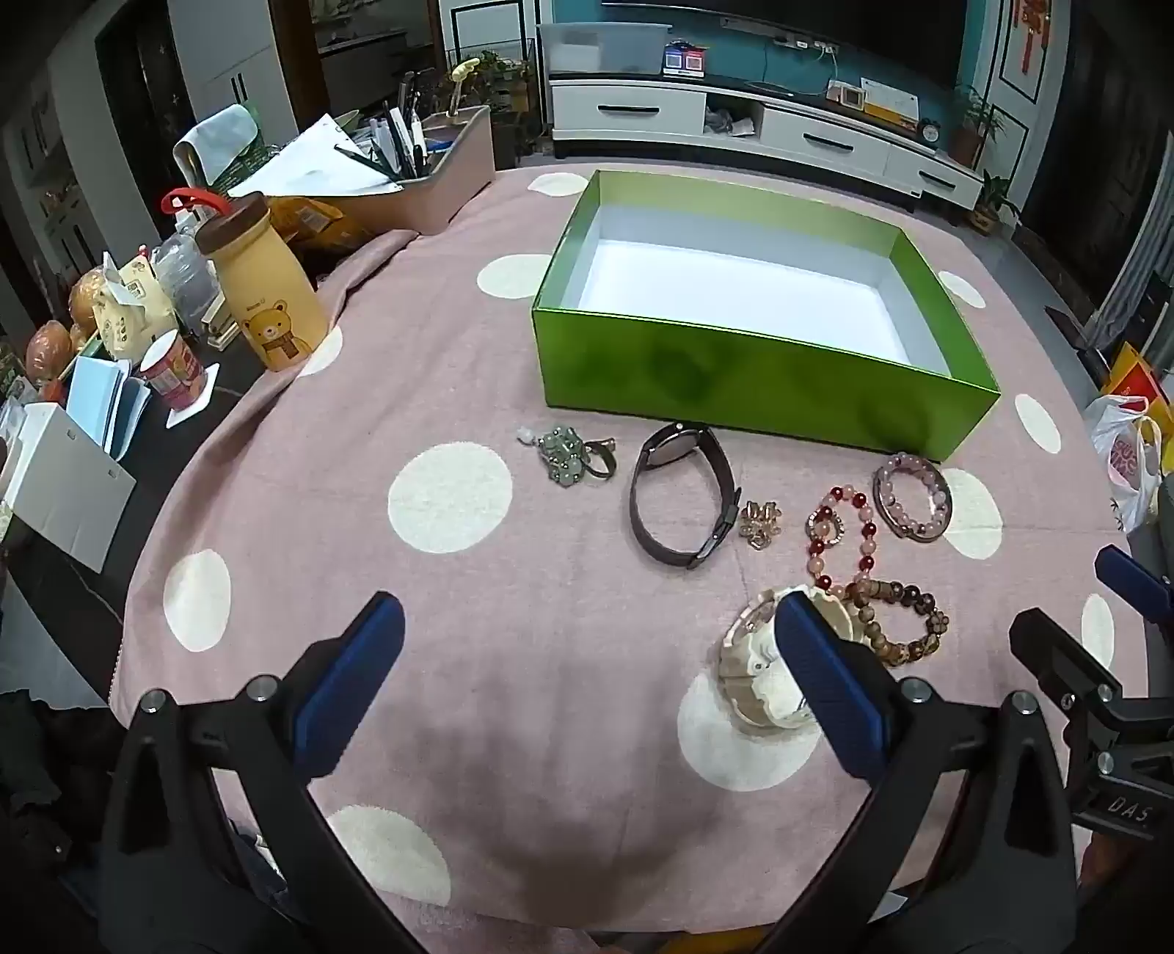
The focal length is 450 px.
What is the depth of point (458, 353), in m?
0.30
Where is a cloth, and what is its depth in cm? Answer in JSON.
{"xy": [548, 759], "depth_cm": 16.6}
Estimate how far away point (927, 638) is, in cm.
17.6
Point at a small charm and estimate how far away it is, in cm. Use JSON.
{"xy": [760, 528], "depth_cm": 21.3}
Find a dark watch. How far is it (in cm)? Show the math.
Location: (674, 442)
Opposite edges: (676, 566), (692, 424)
Span in pixels = √((692 - 676)² + (566 - 424)²) = 143 px
Actual span ≈ 7.3 cm
Distance from the camera = focal length · actual span / span in pixels = 450 · 7.3 / 143 = 23.0 cm
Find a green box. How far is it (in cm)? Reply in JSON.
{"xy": [674, 296], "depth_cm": 32.6}
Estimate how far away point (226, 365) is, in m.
0.32
